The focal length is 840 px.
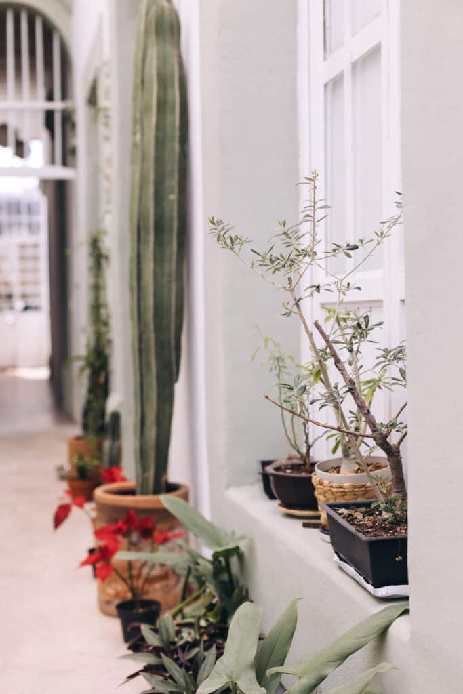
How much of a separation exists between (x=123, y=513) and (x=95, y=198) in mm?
4477

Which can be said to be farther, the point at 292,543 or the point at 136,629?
the point at 136,629

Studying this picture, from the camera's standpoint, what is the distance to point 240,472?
8.76 feet

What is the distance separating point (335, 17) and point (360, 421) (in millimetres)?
1235

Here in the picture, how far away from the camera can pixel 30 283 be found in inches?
603

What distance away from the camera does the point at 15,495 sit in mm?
5379

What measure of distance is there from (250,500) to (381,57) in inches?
51.2

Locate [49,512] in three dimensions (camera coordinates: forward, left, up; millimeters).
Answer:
(4914, 1059, -962)

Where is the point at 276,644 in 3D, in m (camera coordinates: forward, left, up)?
(1.78, -0.10, -0.63)

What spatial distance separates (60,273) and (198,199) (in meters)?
7.97

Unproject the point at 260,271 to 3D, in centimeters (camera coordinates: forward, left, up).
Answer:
(258, -9, 23)

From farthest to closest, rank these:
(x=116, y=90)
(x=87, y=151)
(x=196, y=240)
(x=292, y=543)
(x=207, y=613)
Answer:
(x=87, y=151) → (x=116, y=90) → (x=196, y=240) → (x=207, y=613) → (x=292, y=543)

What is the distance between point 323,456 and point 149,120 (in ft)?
4.88

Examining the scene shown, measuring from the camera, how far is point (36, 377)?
47.4 feet

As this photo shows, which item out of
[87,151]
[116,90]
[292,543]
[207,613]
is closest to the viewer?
[292,543]

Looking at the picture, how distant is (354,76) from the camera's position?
2.28 metres

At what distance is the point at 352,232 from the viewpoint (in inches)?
89.6

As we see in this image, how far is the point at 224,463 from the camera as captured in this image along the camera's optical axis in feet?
8.74

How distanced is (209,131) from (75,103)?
17.7ft

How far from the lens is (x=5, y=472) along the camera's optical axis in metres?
6.20

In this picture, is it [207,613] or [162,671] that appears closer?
[162,671]

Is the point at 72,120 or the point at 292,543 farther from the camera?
the point at 72,120

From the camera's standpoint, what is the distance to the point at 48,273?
14.6 m
